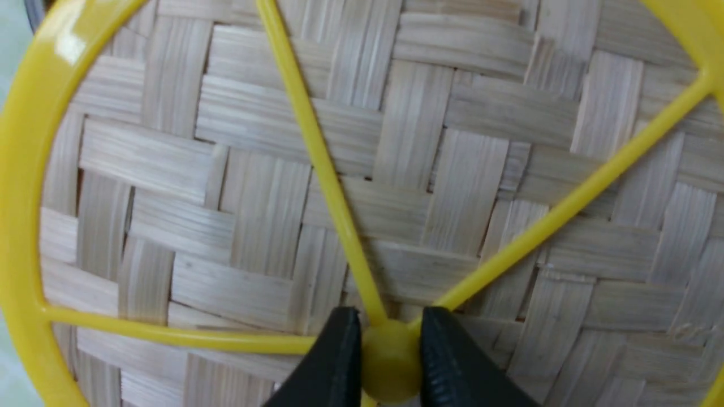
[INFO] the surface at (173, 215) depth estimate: 0.107 m.
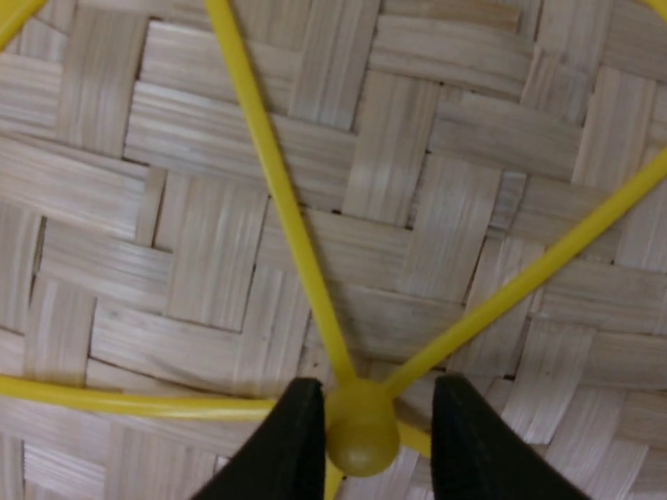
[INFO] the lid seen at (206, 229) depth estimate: 0.126 m.
